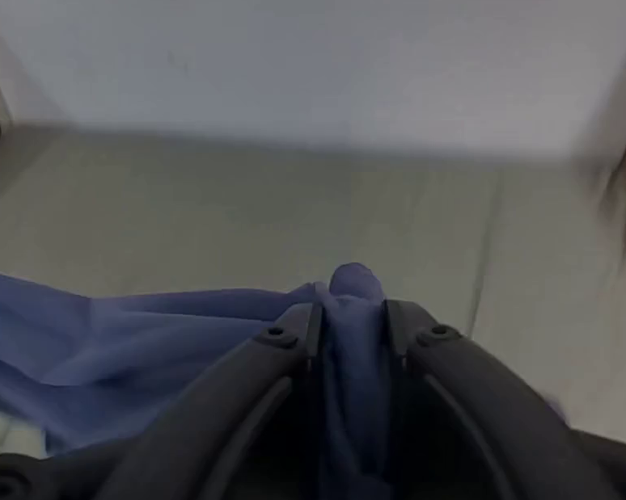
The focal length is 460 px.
Estimate the distance from the camera to the point at (418, 133).
about 86.8 cm
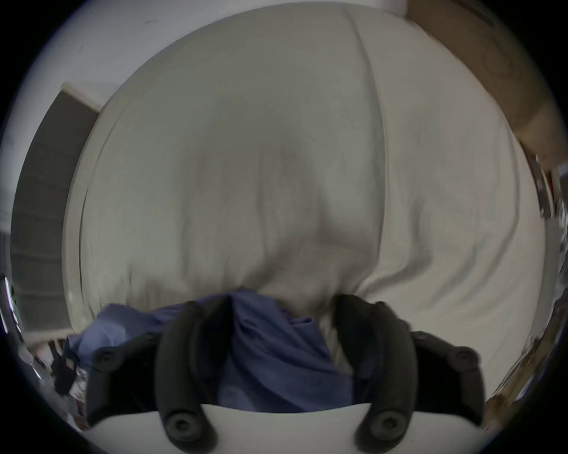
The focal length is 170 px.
Estimate the distance from the camera to the point at (218, 185).
about 11.6 cm
